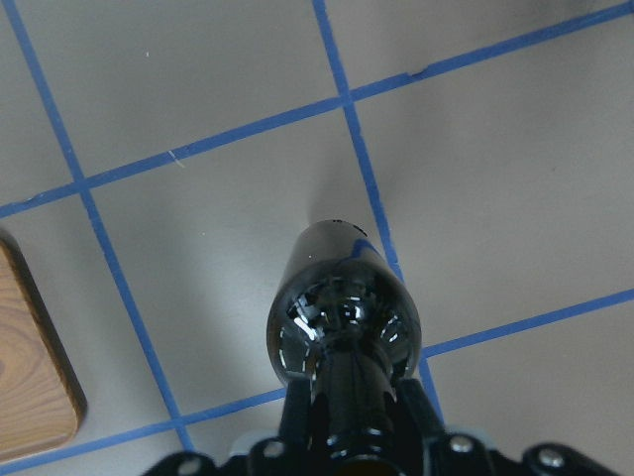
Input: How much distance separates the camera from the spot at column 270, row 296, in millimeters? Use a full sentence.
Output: From where the picture was taken, the spot at column 270, row 296 is about 420mm away.
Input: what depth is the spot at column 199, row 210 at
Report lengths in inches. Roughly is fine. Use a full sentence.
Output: The distance from the camera to the spot at column 199, row 210 is 16in.
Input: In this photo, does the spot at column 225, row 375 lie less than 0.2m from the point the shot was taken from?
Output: nope
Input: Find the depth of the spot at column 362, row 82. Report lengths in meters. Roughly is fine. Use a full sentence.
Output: The spot at column 362, row 82 is at a depth of 0.38m.
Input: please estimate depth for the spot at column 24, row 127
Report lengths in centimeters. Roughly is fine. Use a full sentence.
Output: The camera sees the spot at column 24, row 127 at a depth of 39cm.
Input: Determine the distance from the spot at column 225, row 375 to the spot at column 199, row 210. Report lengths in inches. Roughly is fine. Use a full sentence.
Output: A string stretched from the spot at column 225, row 375 to the spot at column 199, row 210 would measure 6in.
